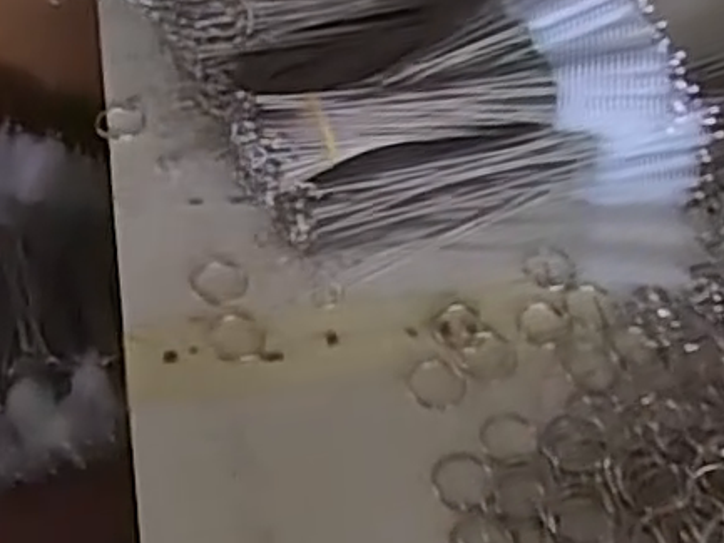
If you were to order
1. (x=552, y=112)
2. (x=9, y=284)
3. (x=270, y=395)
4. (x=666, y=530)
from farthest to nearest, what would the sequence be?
(x=9, y=284) > (x=552, y=112) > (x=270, y=395) > (x=666, y=530)

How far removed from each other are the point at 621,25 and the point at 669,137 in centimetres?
5.7

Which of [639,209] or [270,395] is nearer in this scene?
[270,395]

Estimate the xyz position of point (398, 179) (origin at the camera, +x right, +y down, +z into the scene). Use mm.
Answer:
(17, -43, 499)

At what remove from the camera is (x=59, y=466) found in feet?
2.404

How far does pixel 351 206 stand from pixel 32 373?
34.7cm

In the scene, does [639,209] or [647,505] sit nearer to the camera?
[647,505]

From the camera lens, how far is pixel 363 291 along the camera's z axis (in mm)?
471

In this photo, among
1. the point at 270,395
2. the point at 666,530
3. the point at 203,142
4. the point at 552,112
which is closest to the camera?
the point at 666,530

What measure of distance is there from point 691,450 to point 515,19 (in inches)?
8.66

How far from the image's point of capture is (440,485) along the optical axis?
0.413m

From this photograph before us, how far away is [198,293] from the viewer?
47.3 cm

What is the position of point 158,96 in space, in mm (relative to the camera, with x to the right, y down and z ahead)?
(-105, -91, 557)

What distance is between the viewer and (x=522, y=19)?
1.645 ft

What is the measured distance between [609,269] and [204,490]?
210 millimetres

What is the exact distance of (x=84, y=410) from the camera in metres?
0.745

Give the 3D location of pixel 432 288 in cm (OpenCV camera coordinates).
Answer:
(3.2, 0.8, 48.3)

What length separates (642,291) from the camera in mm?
479

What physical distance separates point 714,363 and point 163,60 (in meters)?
0.313

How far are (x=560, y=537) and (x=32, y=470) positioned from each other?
0.449 metres

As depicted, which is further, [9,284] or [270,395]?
[9,284]

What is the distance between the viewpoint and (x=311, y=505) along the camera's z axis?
0.406 m

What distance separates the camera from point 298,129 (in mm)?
490
